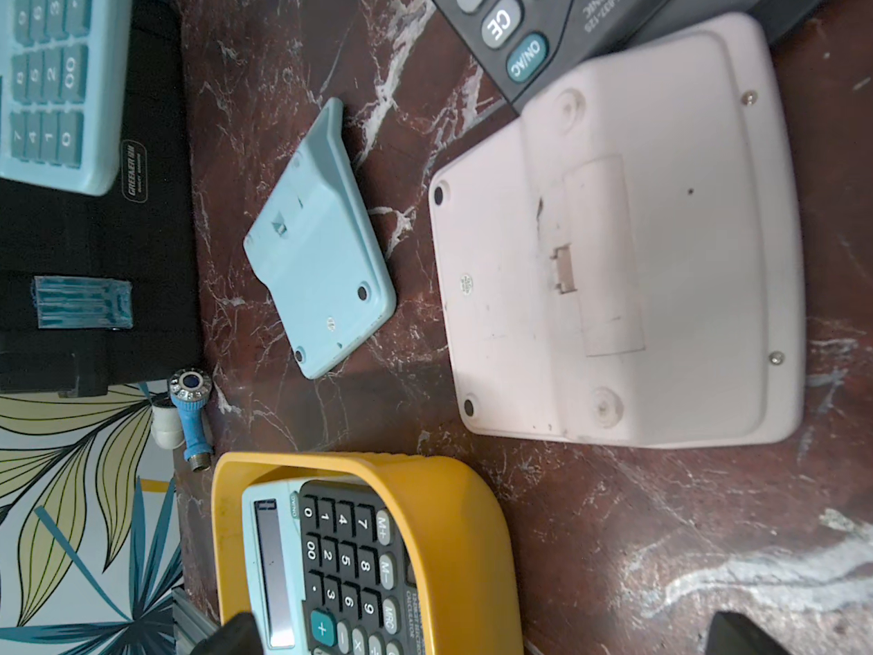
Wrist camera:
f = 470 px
After trading the spots of the black calculator at pixel (363, 597) and the topmost light blue calculator at pixel (25, 38), which way would the topmost light blue calculator at pixel (25, 38) have moved in the picture, left or right?
Right
To close the gap between the topmost light blue calculator at pixel (25, 38) and the black calculator at pixel (363, 597) by moving only the topmost light blue calculator at pixel (25, 38), which way should the arm slide it in the image, right or left?
Right
If the robot must leave behind whichever item appears nearer the bottom of the photo, which of the black calculator at pixel (363, 597) or the topmost light blue calculator at pixel (25, 38) does it take?
The topmost light blue calculator
